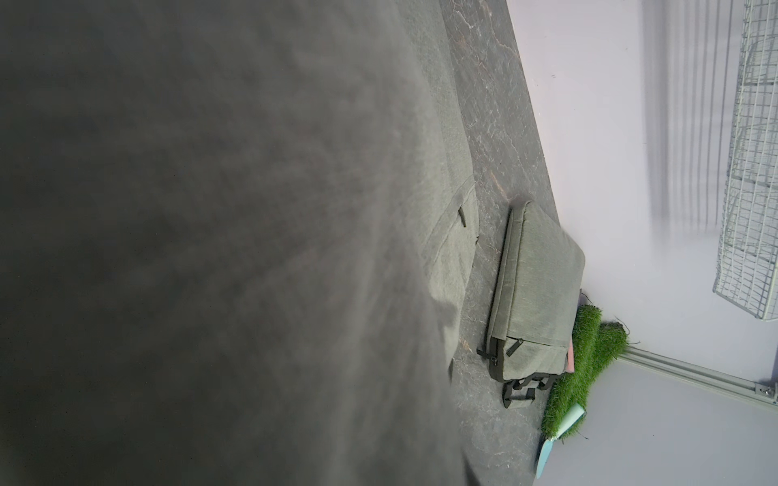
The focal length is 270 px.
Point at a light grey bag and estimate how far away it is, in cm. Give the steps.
Location: (541, 265)
Edges: (512, 401), (553, 221)
Size in the image = sqrt((553 - 512)^2 + (401 - 221)^2) = 185 px
Actual size ≈ 35.9 cm
Distance from the camera = focal length * actual size / size in the image = 270 * 35.9 / 185 = 52.4 cm
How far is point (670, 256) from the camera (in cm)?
59.1
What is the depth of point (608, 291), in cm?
75.0
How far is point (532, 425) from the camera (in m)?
0.66
